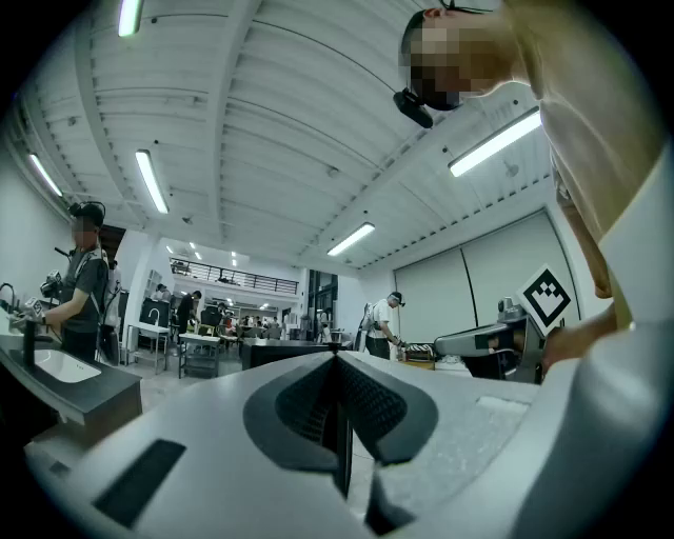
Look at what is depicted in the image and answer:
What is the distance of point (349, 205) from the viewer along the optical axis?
8.008ft

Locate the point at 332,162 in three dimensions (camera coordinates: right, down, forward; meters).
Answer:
(-0.053, -1.314, 1.741)

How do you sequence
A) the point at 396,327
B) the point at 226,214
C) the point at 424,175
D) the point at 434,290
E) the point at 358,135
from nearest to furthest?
the point at 358,135
the point at 424,175
the point at 226,214
the point at 434,290
the point at 396,327

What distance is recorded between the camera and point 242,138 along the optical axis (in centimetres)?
133.7

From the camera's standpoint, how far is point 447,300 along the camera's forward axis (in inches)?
115.97

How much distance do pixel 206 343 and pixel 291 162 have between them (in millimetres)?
3262

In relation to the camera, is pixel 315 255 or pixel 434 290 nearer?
pixel 434 290

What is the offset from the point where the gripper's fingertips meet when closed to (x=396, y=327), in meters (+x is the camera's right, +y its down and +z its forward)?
(1.525, 1.451, 3.685)

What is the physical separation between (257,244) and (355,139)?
317.3 cm

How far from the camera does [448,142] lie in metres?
1.333

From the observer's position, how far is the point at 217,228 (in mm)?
2626

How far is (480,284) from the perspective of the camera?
7.915 feet

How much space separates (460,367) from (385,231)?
111.51 inches

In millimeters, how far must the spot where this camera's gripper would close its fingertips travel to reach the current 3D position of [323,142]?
2019

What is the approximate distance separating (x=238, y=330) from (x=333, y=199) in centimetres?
361.5

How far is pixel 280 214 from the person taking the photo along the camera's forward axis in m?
2.660

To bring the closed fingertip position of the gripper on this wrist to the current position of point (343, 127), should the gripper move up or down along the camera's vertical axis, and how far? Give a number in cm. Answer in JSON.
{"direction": "up", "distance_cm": 152.8}

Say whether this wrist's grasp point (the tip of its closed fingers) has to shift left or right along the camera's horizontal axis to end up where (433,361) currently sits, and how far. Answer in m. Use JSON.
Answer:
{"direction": "right", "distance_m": 1.778}

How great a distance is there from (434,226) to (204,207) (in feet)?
14.515

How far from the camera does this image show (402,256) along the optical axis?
373.8 cm

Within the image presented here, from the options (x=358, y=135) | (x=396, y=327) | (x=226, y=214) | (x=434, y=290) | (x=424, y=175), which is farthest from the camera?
(x=396, y=327)

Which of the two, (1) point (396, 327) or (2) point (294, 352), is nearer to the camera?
(2) point (294, 352)

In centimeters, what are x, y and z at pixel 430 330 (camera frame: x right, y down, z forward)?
(210.0, 136.7, 314.6)

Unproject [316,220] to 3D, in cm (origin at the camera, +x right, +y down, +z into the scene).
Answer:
(-37.0, -90.2, 285.0)

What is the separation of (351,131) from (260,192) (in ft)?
5.086

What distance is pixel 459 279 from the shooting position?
9.119 ft

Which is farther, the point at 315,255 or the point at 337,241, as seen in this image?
the point at 315,255
